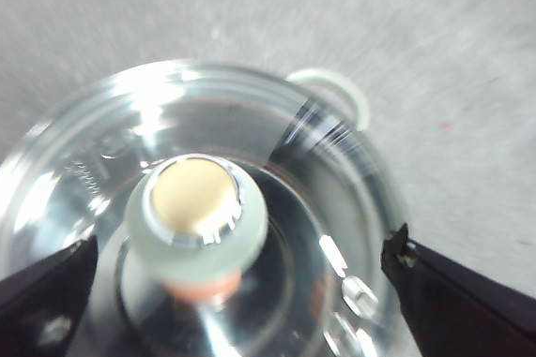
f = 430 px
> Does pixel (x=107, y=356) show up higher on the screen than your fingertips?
no
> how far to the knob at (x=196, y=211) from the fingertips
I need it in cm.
6.2
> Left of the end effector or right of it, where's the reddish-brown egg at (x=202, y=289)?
left
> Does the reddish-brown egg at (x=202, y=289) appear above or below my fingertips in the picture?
below
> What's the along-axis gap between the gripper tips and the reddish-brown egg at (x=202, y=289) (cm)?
5.8
